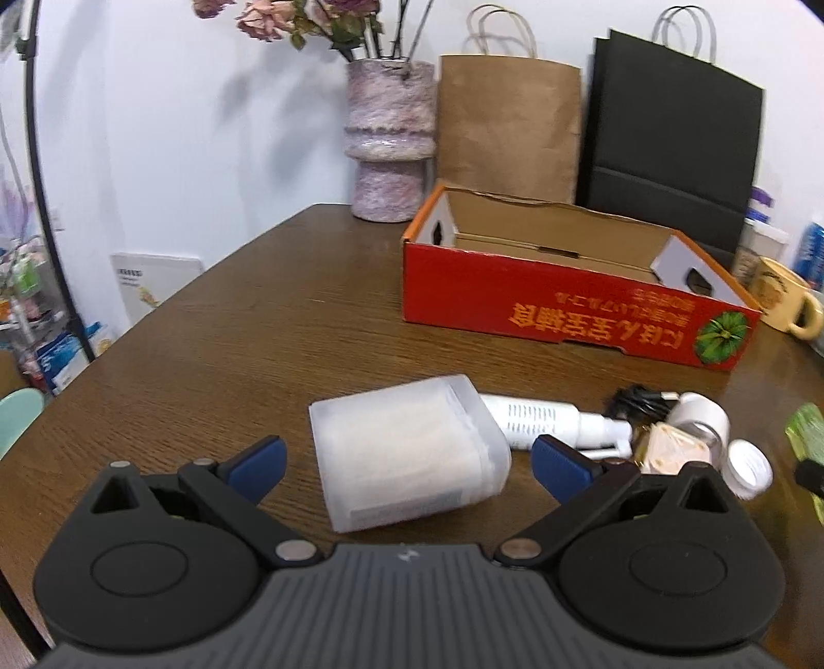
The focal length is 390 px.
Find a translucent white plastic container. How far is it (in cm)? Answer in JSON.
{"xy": [416, 449], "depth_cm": 16.3}
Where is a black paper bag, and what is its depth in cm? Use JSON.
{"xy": [673, 126], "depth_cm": 35.0}
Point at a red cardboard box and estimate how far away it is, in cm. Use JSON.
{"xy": [487, 263], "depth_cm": 27.0}
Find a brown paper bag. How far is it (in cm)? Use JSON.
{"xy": [508, 112], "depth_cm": 45.0}
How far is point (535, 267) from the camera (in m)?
0.263
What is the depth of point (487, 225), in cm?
47.6
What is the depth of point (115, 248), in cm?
87.7
